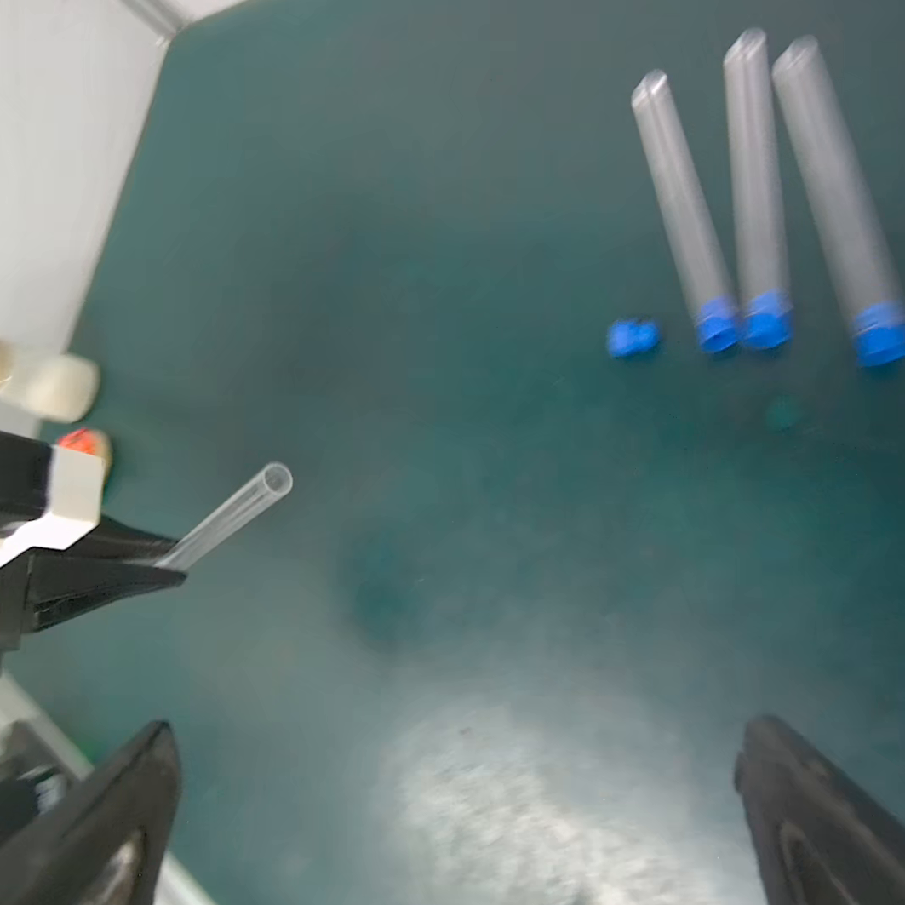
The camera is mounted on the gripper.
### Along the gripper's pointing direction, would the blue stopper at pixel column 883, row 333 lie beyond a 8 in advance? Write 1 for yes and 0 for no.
0

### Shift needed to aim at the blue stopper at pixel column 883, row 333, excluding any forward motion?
6.9 in to the right, 0.6 in up

